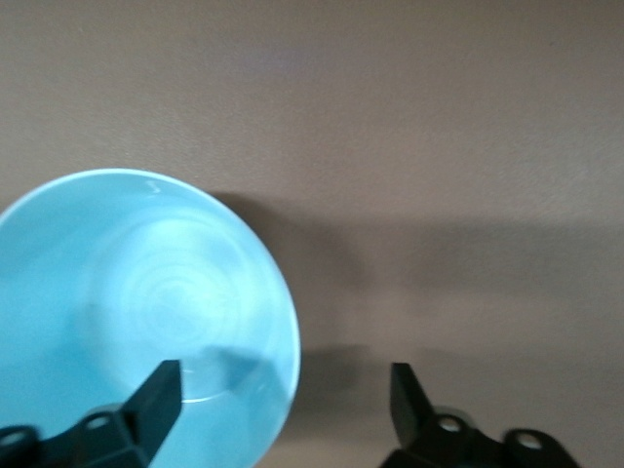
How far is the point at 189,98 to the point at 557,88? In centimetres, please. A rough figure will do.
It comes to 16cm.
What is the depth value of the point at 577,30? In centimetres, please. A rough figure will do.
15cm, roughly.
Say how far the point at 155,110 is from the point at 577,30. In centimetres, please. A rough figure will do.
Somewhere around 18cm.
